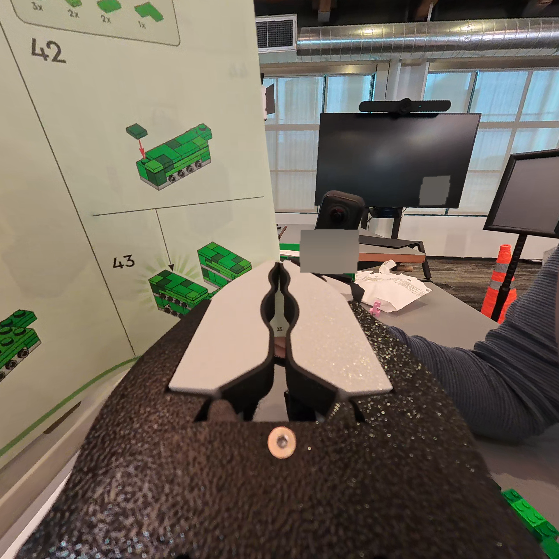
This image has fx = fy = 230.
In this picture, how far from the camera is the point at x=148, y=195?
about 10.7cm
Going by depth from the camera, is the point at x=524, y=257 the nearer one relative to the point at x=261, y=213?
nope
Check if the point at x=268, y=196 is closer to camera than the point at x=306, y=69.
yep
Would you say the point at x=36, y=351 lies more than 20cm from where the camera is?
nope
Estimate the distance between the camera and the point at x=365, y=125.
about 256.3cm
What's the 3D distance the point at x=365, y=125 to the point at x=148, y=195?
about 312.0cm
